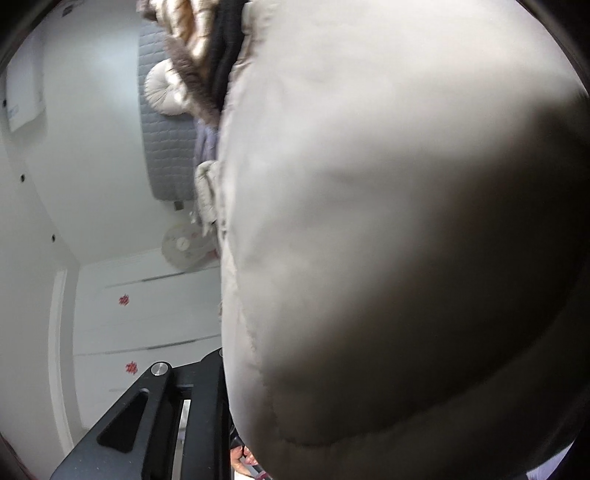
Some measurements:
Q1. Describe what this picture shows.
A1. A tilted view of a bedroom shows pale fabric filling much of the frame, with a grey quilted headboard, a round cushion, white panels with red designs and a black gripper part.

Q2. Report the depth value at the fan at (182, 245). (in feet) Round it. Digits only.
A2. 7

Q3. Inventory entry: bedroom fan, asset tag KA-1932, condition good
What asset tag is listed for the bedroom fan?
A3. KA-1932

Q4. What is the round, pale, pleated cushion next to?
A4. a grey quilted headboard

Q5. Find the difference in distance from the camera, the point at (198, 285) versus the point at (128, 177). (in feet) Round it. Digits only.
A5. 2

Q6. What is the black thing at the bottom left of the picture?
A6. part of the gripper

